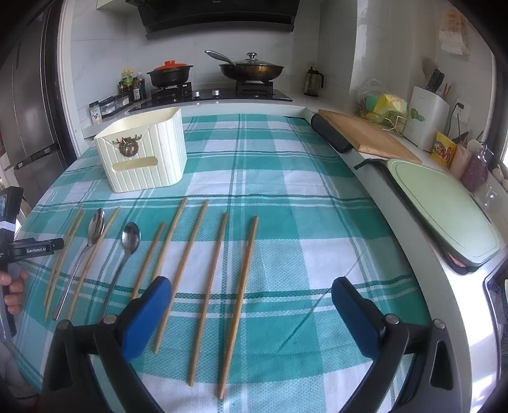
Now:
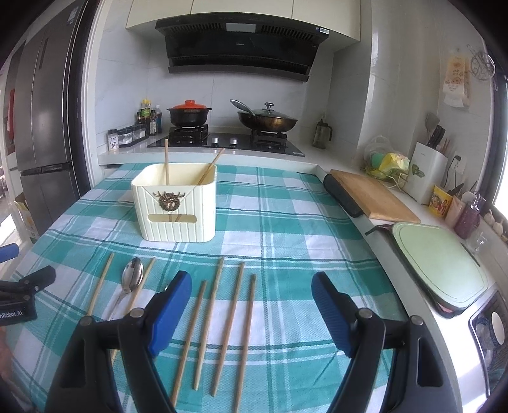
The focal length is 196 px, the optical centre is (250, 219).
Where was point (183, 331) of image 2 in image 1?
[134, 277]
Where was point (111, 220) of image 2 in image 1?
[87, 182]
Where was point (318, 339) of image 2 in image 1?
[290, 289]
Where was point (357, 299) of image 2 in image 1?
[344, 241]
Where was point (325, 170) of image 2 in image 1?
[313, 111]
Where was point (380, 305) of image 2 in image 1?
[375, 250]
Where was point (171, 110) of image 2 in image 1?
[152, 73]
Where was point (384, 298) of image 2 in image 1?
[379, 242]
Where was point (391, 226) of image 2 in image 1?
[385, 161]
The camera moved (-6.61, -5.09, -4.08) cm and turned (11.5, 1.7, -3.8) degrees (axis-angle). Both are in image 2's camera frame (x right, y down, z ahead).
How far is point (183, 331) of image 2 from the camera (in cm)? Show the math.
Match in image 1: (134, 277)
Lens distortion: too large to triangulate
Depth by eye ≈ 22.7 cm
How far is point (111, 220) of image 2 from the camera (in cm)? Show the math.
Match in image 1: (87, 182)
Lens distortion: too large to triangulate
Depth by eye ≈ 40.7 cm
